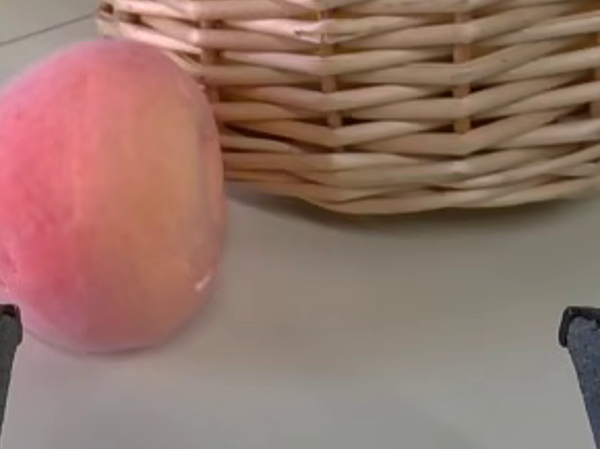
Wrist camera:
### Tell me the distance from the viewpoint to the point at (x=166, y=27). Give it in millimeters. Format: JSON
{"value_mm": 220}

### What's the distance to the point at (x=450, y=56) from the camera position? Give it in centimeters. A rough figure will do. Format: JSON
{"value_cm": 20}

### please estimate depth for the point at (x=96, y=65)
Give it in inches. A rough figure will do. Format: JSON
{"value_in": 7}

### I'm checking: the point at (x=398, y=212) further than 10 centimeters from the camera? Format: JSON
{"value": true}

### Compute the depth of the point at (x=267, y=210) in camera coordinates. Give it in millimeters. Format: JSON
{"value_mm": 240}

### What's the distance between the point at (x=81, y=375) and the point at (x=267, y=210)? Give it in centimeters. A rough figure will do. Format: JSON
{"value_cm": 8}

